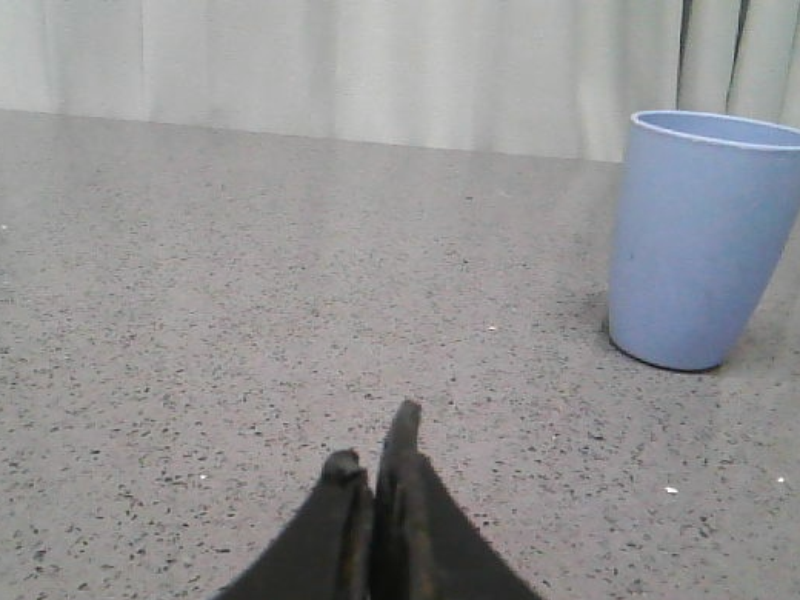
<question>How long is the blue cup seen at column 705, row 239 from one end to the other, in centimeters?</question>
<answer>12.2</answer>
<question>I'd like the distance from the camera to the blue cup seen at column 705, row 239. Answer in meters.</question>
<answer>0.314</answer>
